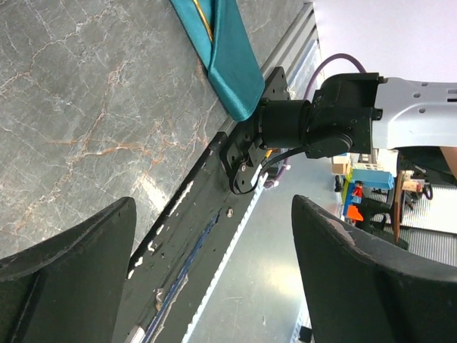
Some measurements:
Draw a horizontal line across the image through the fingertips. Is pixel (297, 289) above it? No.
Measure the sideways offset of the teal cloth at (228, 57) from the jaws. 16 mm to the right.
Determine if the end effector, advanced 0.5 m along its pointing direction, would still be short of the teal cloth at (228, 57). no
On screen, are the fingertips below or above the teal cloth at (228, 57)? Below.
